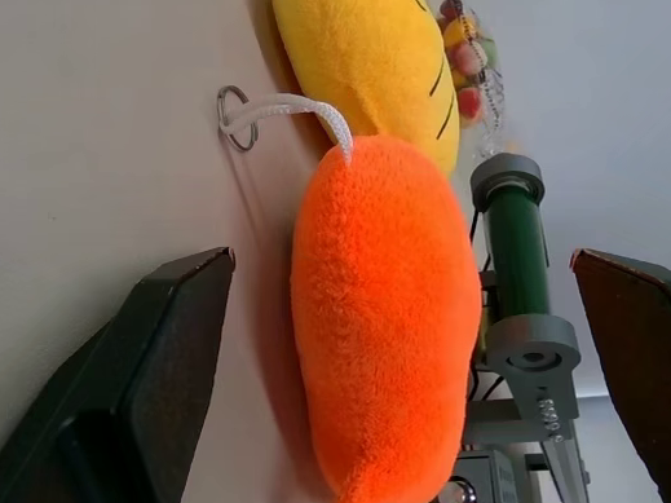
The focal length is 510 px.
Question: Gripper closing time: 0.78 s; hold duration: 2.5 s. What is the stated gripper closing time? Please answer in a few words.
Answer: 0.78 s

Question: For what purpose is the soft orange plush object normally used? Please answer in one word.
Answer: Play

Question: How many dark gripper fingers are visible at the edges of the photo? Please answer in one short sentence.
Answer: There are two dark gripper fingers visible.

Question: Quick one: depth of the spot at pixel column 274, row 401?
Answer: About 13.0 cm

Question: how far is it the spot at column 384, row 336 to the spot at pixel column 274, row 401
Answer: About 3.4 cm

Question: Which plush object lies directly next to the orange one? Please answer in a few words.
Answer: The yellow plush object

